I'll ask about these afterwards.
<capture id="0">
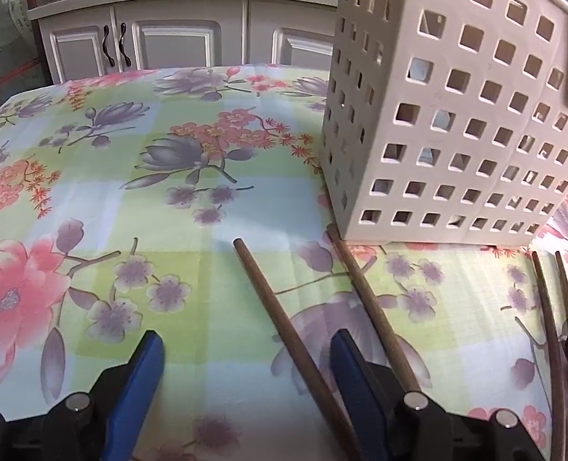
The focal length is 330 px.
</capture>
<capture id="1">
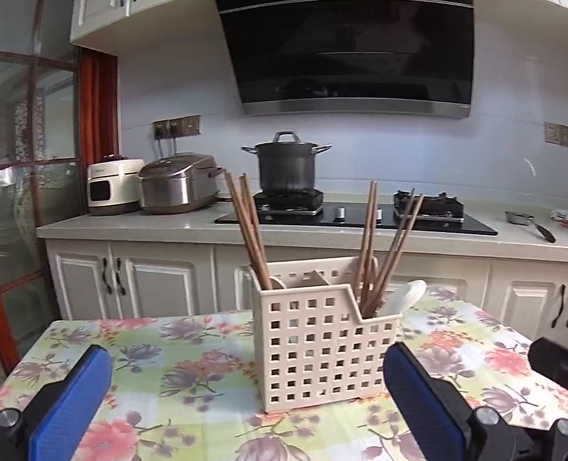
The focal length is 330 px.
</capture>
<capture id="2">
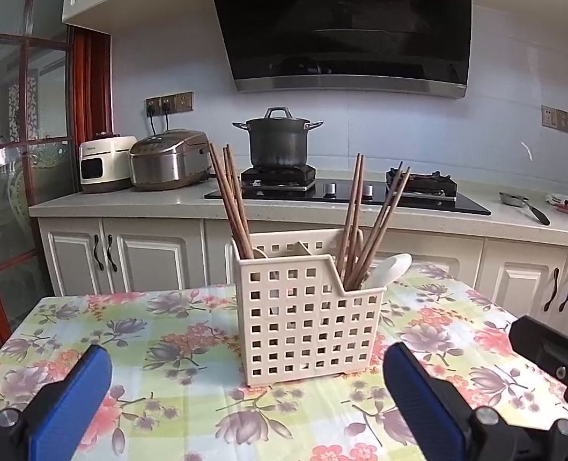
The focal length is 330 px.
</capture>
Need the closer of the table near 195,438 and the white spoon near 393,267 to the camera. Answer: Should be the table.
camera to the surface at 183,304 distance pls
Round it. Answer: The depth is 50 cm.
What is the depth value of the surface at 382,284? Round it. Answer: Depth: 32 cm.
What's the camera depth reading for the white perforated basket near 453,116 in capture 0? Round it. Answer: 11 cm or so.
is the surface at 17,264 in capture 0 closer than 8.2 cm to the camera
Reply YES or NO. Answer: NO.
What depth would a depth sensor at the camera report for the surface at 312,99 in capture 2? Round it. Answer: About 128 cm from the camera.
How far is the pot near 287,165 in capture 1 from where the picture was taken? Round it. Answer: The depth is 102 cm.
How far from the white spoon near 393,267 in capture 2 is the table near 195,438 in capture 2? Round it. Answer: 25 cm
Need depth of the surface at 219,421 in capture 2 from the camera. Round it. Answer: Its depth is about 27 cm.
